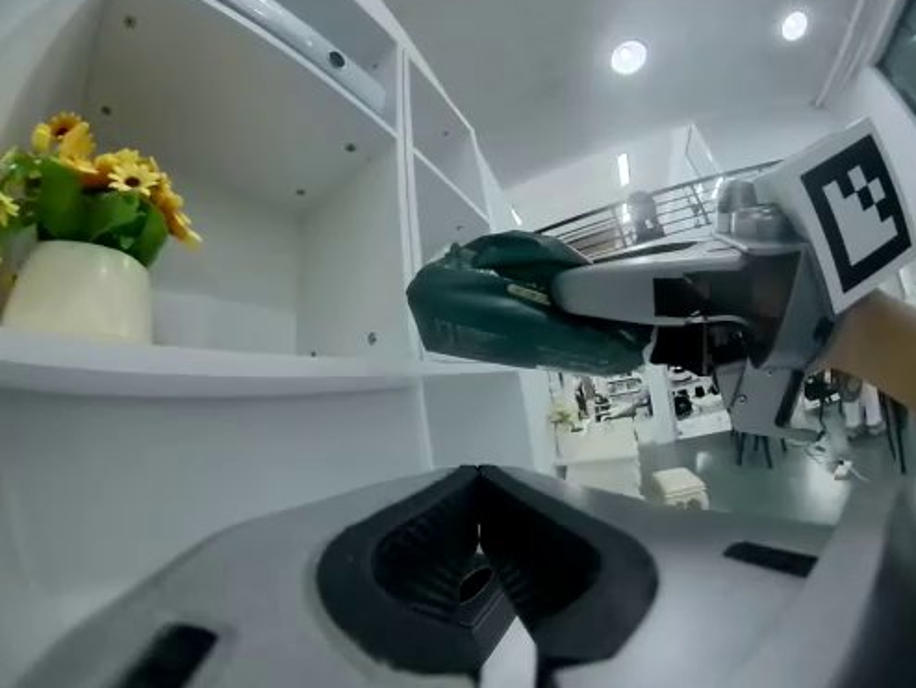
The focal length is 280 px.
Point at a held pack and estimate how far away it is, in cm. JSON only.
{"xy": [512, 323], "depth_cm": 16.7}
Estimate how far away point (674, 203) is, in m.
3.518
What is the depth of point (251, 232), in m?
0.354
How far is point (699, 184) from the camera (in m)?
3.352
